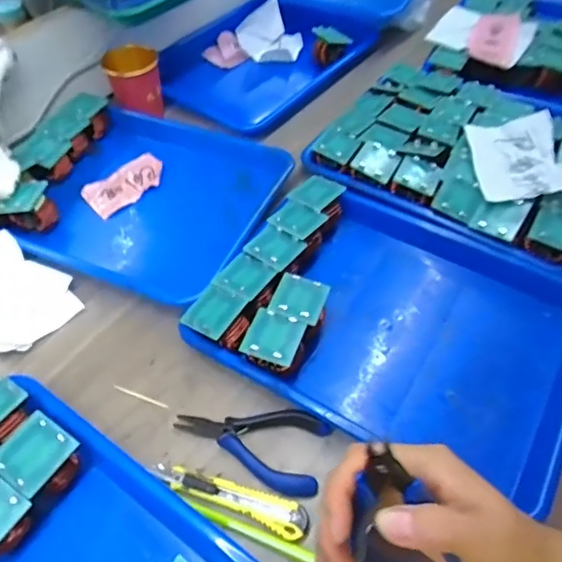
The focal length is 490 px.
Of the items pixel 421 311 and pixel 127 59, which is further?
pixel 127 59

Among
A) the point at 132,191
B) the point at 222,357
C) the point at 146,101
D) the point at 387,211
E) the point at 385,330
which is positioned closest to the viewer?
the point at 222,357

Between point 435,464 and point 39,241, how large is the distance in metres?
0.479

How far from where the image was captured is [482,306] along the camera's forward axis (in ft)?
1.623

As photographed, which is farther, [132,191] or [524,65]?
[524,65]

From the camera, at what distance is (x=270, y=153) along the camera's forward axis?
60.4 centimetres

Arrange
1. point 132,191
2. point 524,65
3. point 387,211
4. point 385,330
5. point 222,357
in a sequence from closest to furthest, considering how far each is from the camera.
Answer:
point 222,357, point 385,330, point 387,211, point 132,191, point 524,65

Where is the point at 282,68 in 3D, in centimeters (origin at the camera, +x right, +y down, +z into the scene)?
(0.3, -35.9, 83.5)

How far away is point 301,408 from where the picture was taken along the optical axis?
1.319ft

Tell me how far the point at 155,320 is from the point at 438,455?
333mm

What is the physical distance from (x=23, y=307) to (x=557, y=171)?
58.7 cm

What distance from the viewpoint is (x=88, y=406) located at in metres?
0.437

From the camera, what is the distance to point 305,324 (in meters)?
0.426

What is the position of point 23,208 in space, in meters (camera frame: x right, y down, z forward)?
(-0.273, -0.077, 0.527)

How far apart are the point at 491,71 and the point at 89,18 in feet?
2.067

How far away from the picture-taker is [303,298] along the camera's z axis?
0.444 m

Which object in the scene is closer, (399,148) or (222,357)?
(222,357)

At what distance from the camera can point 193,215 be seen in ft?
1.867

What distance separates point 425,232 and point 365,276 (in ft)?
0.266

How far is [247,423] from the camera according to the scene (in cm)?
41.3

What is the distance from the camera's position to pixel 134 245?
54.5 centimetres

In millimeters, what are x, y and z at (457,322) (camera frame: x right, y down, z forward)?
(172, 40, 479)

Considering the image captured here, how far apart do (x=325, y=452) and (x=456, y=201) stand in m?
0.308
